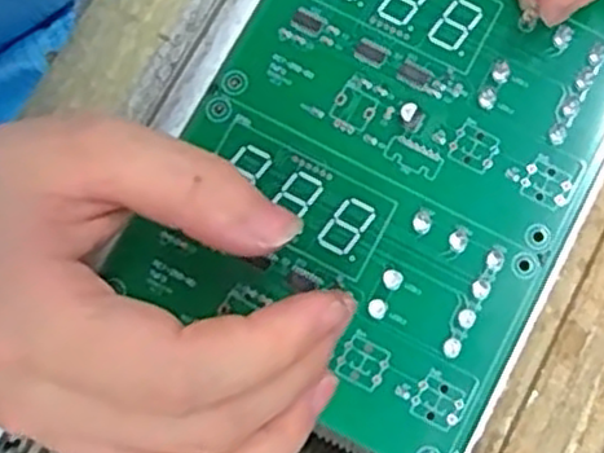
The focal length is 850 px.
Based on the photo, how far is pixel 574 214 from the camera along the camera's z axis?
0.870 ft

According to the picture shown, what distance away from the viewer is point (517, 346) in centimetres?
26.2

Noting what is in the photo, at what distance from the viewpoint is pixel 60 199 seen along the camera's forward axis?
21.8 cm

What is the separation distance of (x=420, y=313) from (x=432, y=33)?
0.094 metres

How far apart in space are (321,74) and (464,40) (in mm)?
50

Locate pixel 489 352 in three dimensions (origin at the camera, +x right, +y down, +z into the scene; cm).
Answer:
(5.9, 4.0, 26.6)

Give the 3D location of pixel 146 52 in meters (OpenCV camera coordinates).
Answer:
(-0.049, -0.057, 0.285)

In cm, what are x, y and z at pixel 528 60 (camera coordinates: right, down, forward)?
(7.6, -5.6, 27.4)

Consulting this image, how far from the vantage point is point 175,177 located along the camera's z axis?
0.721 feet

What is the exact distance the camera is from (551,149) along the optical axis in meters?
0.270

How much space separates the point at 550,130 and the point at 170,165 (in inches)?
4.92

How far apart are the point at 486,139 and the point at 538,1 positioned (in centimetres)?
4.8

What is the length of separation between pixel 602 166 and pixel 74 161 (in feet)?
0.515

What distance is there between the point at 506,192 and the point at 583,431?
0.078 meters

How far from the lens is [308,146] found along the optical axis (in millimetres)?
284

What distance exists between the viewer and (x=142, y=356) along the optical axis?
19.0 cm

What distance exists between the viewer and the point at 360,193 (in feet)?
0.916

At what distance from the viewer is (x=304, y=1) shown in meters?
0.289
